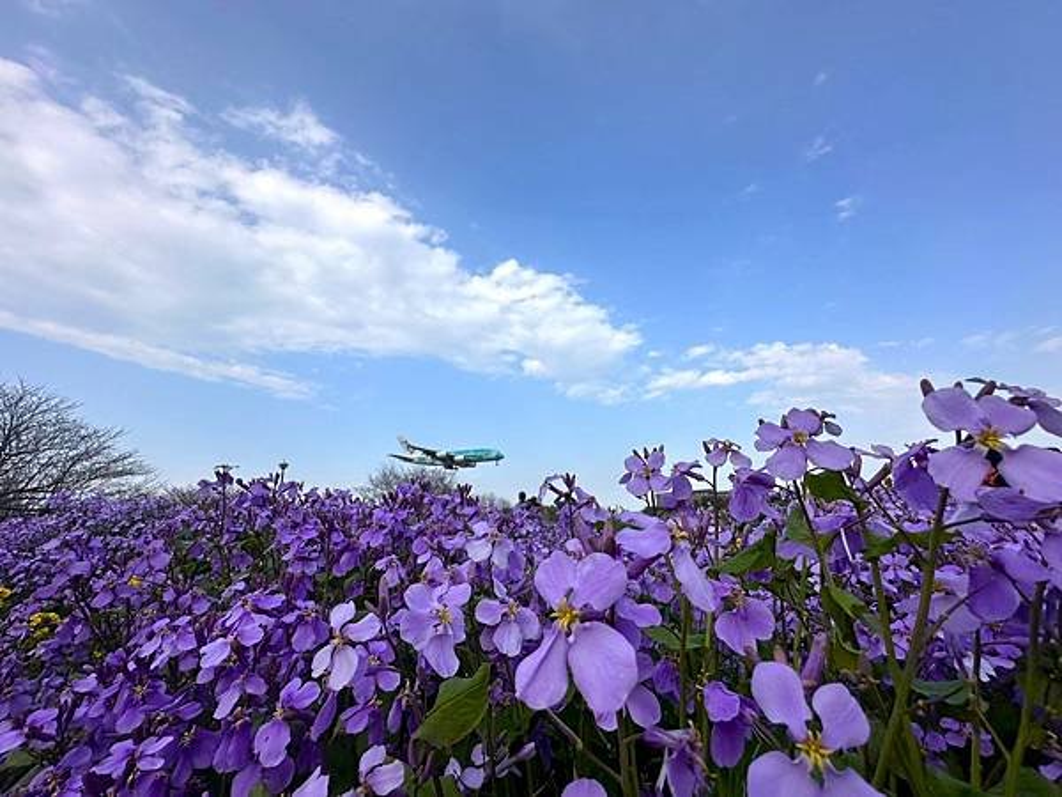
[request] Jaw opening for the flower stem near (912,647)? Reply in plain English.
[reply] The flower stem near (912,647): about 3mm.
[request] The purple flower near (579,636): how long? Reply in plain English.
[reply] That's around 35mm.
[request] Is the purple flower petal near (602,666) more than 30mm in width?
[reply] no
